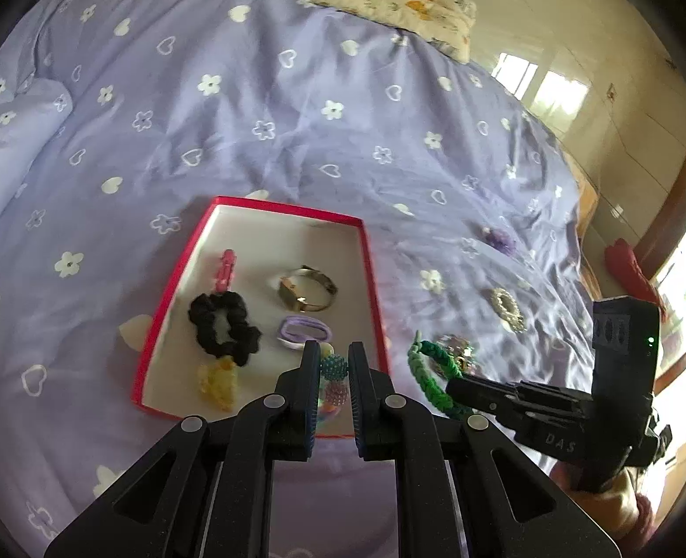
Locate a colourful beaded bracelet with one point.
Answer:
[334,378]

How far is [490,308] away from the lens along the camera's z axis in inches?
14.86

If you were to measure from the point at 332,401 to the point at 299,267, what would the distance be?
8.66 inches

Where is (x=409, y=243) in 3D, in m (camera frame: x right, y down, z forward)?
(0.102, -0.055, 0.408)

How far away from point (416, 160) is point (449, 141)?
0.331ft

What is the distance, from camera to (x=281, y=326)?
0.800ft

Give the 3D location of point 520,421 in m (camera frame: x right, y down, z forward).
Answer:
(0.104, 0.082, 0.116)

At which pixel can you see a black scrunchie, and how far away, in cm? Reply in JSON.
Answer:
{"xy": [223, 325], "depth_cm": 23.0}

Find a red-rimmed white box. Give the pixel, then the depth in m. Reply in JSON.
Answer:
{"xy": [366, 264], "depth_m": 0.331}

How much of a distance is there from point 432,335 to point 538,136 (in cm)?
76.9

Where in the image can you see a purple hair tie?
(303, 328)

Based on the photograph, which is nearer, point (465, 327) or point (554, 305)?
point (465, 327)

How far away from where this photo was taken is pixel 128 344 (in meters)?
0.184

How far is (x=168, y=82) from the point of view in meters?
0.306

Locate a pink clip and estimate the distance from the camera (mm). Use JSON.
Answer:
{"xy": [225, 269], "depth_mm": 276}

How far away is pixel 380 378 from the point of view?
9.4 cm

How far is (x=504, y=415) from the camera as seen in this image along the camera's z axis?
0.430 ft

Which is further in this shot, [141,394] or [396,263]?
[396,263]

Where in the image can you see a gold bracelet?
[306,288]

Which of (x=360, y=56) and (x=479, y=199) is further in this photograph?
(x=479, y=199)

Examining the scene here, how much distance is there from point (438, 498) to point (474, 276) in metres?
0.428

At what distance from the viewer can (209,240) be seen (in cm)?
30.5

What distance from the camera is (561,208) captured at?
656 mm
